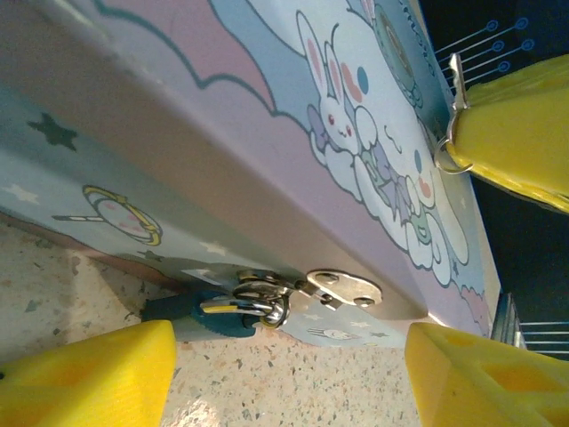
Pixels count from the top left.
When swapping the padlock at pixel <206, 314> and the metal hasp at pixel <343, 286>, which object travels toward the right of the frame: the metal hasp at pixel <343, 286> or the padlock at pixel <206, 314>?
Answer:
The padlock
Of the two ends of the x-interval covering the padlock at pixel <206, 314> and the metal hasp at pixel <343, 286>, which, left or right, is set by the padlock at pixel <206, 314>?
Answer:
Left
